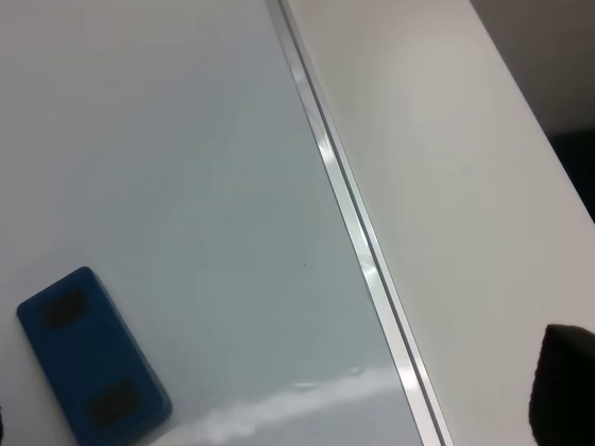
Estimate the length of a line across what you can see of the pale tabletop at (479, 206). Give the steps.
True size ≈ 13.8 cm
Opposite edges: (379, 244), (567, 174)
Apparent size = √((567 - 379)² + (244 - 174)²) = 201 px
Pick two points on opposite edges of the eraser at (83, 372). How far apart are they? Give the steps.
True size ≈ 5.6 cm
Opposite edges: (53, 391), (135, 342)
Apparent size = √((135 - 53)² + (391 - 342)²) = 96 px
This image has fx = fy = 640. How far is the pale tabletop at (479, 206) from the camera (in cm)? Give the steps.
Distance from the camera = focal length × true size / apparent size = 640 × 13.8 / 201 = 43.9 cm
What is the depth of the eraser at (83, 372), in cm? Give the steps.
Distance from the camera = focal length × true size / apparent size = 640 × 5.6 / 96 = 37.3 cm
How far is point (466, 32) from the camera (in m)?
0.51
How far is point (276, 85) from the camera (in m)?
0.50
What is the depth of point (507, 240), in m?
0.43
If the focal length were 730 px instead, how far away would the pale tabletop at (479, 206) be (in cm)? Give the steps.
Distance from the camera = focal length × true size / apparent size = 730 × 13.8 / 201 = 50.1 cm
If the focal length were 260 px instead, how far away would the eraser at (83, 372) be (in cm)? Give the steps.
Distance from the camera = focal length × true size / apparent size = 260 × 5.6 / 96 = 15.2 cm
